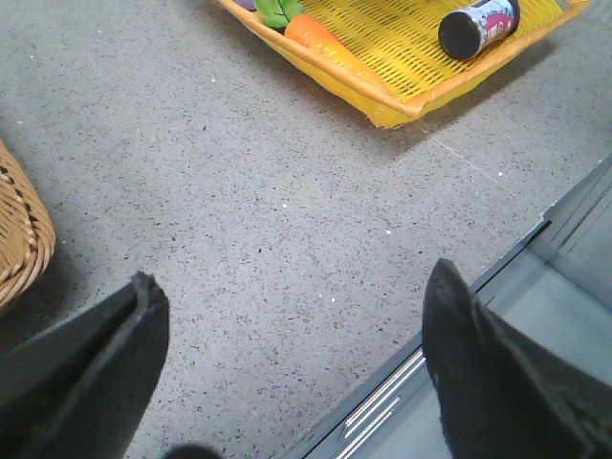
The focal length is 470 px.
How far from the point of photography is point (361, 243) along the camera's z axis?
1.109ft

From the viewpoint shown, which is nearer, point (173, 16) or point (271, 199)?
point (271, 199)

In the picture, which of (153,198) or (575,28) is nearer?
(153,198)

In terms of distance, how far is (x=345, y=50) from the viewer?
427 mm

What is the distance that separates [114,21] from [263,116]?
0.731 feet

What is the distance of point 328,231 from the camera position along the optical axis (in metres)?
0.343

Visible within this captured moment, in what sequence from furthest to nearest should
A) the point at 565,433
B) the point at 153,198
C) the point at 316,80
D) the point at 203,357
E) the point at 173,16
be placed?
the point at 173,16
the point at 316,80
the point at 153,198
the point at 203,357
the point at 565,433

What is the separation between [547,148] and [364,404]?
273mm

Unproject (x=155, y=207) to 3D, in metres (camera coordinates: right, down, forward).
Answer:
(-0.113, -0.001, 0.350)

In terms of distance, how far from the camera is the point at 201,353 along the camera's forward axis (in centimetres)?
28.1

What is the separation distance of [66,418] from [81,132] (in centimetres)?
37.4

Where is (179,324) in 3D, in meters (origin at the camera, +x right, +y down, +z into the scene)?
(-0.079, 0.072, 0.292)

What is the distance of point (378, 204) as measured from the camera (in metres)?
0.362

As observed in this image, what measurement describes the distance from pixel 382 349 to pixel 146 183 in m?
0.215

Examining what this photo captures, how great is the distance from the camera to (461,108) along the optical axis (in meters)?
0.441

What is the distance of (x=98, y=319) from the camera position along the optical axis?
0.084 meters

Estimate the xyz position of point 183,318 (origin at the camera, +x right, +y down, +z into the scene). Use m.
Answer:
(-0.077, 0.069, 0.295)

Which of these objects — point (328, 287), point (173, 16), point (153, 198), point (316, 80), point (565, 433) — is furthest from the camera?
point (173, 16)

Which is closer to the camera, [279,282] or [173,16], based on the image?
[279,282]

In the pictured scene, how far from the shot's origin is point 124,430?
0.090 meters

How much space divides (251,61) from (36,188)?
0.755ft

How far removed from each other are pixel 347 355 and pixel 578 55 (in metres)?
0.431

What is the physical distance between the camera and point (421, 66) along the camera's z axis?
46.9 centimetres
